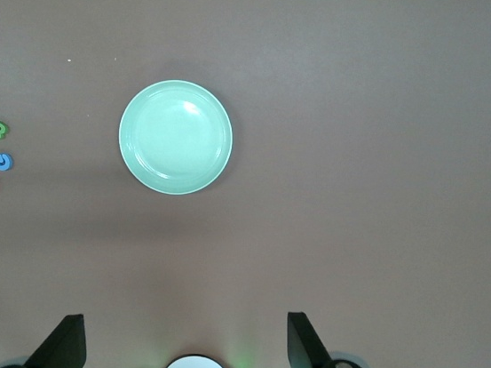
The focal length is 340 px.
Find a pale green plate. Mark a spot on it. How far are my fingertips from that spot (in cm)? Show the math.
Where the fingertips would meet: pixel (186, 319), depth ≈ 16.4 cm
Pale green plate: pixel (176, 132), depth ≈ 61.8 cm
Forward = object depth − fingertip depth = 61.8 − 16.4 = 45.4 cm
Right of the fingertips ≈ -4.8 cm
Down from the fingertips ≈ -17.0 cm
Total distance = √(forward² + right² + down²) = √(45.4² + (-4.8)² + (-17.0)²) = 48.7 cm
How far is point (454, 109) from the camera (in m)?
0.60
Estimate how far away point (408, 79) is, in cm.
58.9
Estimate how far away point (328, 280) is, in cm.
68.4
